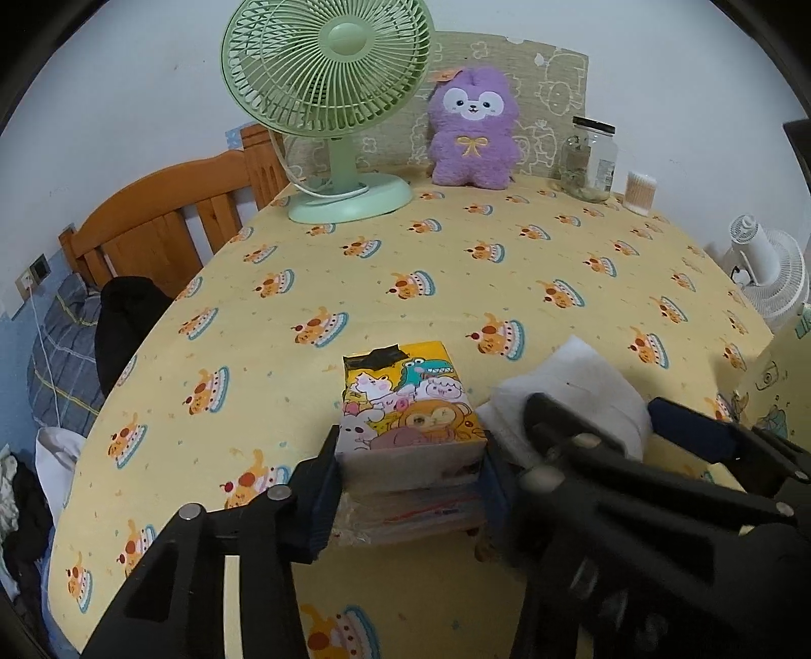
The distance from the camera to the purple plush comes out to 0.343 m.
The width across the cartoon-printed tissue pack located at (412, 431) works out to 0.047 m.
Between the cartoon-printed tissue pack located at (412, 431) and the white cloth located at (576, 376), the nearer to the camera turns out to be the cartoon-printed tissue pack.
